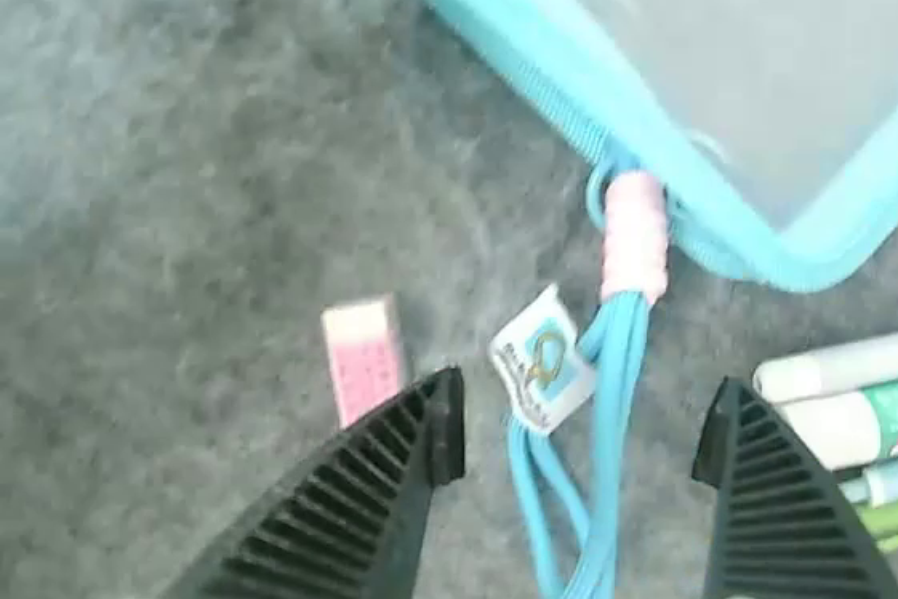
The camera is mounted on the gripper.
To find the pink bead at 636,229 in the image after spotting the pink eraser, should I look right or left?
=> Right.
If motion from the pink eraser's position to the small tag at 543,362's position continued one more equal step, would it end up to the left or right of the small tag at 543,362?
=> Right.
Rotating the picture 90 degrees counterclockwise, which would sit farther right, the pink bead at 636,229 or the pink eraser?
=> The pink eraser.
